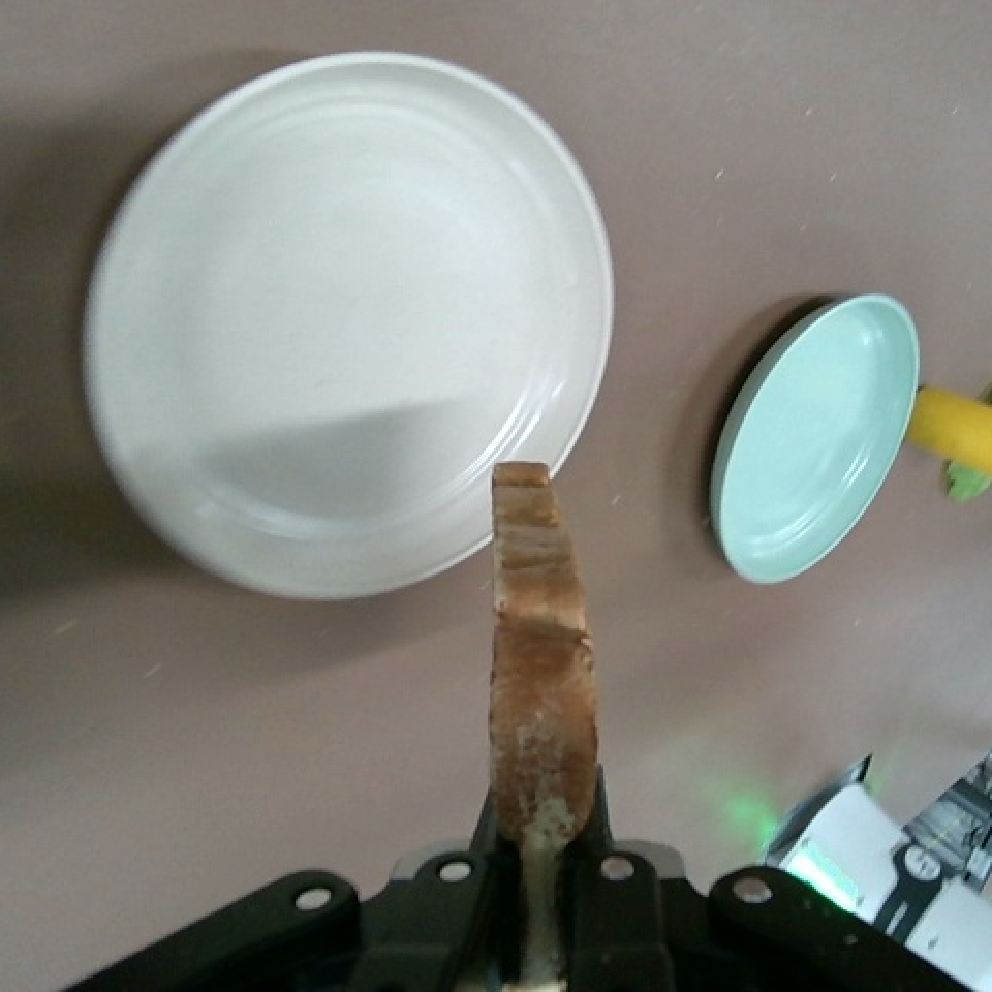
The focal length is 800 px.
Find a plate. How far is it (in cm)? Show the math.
Location: (352, 290)
Opposite edges: (150, 523), (542, 120)
Apparent size = √((542 − 150)² + (523 − 120)²) = 562 px
Physical size ≈ 19.4 cm
Distance from the camera = focal length × physical size ÷ apparent size = 800 × 19.4 ÷ 562 = 27.6 cm
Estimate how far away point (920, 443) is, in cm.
64.1
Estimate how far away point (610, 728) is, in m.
0.548
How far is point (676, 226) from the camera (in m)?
0.387
